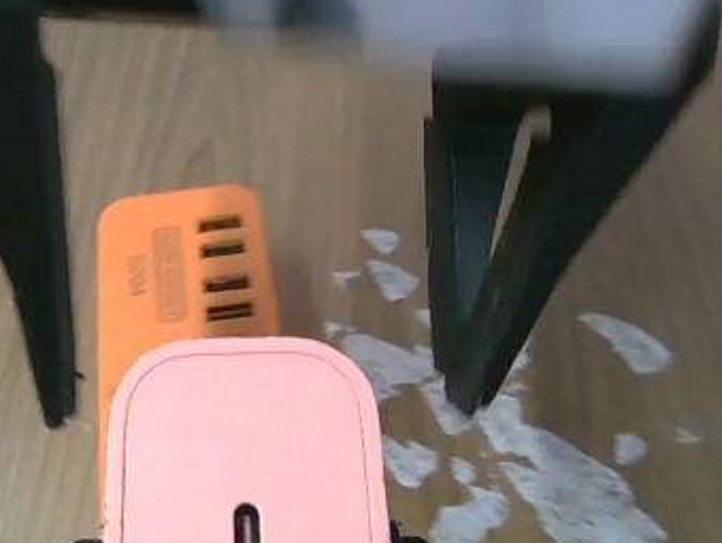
3D dist pixel x=444, y=124 to pixel x=635, y=111 ... 5.0 centimeters
pixel x=194, y=50 range from camera ... 33.7 centimeters
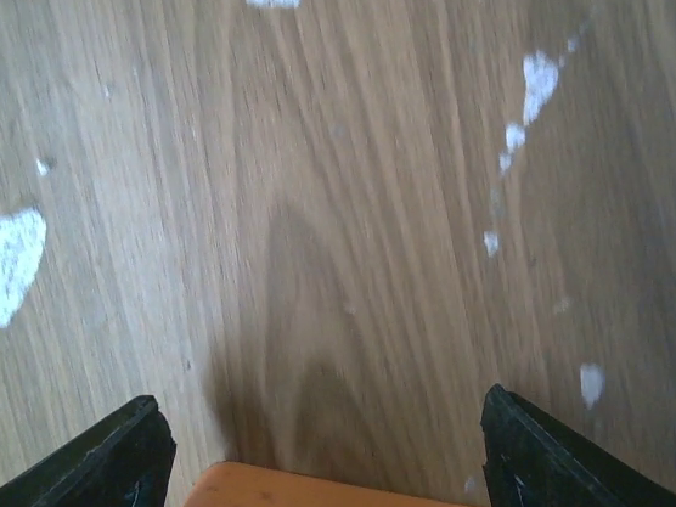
3D dist pixel x=531, y=65 to pixel x=426, y=496 ... 9.9 centimeters
pixel x=474, y=167 range from camera ... 10.4 centimeters
